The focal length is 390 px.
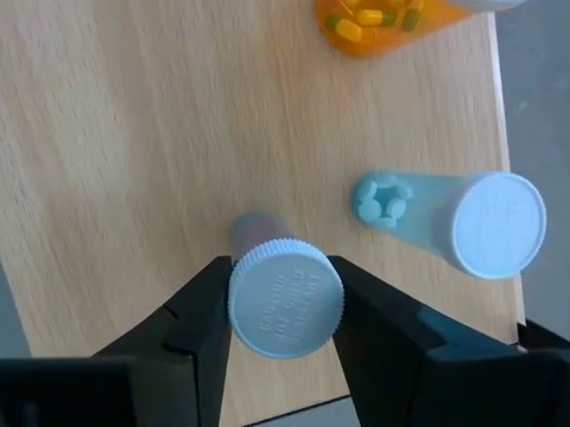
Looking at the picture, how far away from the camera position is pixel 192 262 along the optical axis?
141 mm

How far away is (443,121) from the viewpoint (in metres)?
0.16

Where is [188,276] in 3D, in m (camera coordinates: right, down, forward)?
(-0.036, 0.024, 0.141)

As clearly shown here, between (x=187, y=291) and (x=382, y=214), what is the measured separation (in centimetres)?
8.8

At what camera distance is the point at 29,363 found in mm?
33

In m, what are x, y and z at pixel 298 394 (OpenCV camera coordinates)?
(0.005, 0.075, 0.160)

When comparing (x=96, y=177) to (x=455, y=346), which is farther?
(x=96, y=177)

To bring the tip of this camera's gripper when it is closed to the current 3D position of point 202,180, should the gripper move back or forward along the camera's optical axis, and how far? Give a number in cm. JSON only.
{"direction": "forward", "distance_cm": 2.8}

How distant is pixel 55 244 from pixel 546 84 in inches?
33.65

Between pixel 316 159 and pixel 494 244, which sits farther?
pixel 316 159

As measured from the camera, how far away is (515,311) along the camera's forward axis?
18.0 cm

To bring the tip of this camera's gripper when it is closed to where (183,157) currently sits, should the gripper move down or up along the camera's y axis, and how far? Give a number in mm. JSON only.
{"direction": "up", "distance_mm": 39}

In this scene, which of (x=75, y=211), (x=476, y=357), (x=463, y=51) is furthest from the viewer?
(x=463, y=51)

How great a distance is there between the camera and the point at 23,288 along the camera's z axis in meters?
0.13

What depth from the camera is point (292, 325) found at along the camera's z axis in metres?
0.09

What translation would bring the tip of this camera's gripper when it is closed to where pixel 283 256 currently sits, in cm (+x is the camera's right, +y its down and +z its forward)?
(-0.1, -0.9, -2.3)

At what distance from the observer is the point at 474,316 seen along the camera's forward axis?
0.17 m

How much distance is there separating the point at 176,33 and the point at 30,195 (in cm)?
7.5

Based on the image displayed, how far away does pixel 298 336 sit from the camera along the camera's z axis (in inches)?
3.52

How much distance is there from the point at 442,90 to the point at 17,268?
172 millimetres

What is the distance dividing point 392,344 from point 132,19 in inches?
4.94

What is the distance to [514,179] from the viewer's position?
0.09 meters

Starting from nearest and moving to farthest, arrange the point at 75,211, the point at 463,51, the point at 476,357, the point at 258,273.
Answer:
the point at 476,357
the point at 258,273
the point at 75,211
the point at 463,51

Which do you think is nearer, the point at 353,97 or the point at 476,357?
the point at 476,357

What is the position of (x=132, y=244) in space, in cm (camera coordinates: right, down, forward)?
(-5.5, 1.1, 13.5)

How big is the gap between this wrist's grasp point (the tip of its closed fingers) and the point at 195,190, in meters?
0.05

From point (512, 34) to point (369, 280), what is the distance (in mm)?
787
